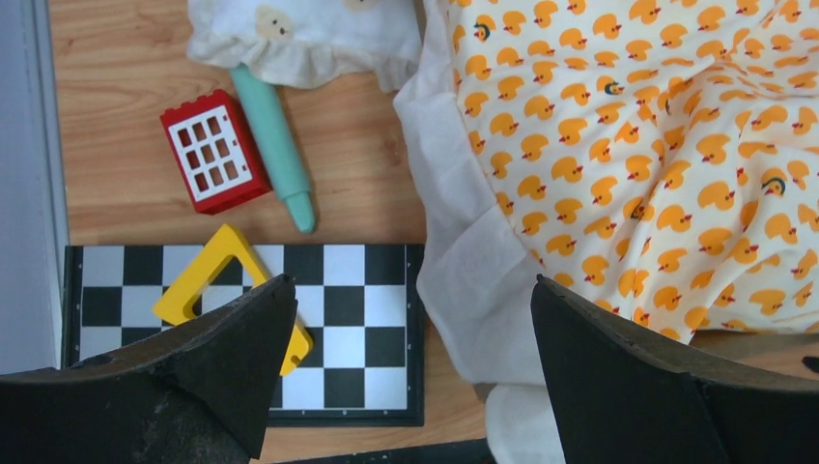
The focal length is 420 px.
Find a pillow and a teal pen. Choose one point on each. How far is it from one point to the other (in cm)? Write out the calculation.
Pillow: at (305, 41), depth ≈ 36.3 cm
Teal pen: at (257, 92), depth ≈ 37.3 cm
Difference in the image plane ≈ 6.2 cm
Depth difference = 37.3 - 36.3 = 1.0 cm
Straight-line distance = √(difference in the image plane² + depth difference²) = √(6.2² + 1.0²) = 6.3 cm
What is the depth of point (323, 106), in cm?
40.8
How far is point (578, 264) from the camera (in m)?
0.222
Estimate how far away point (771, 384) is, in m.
0.061
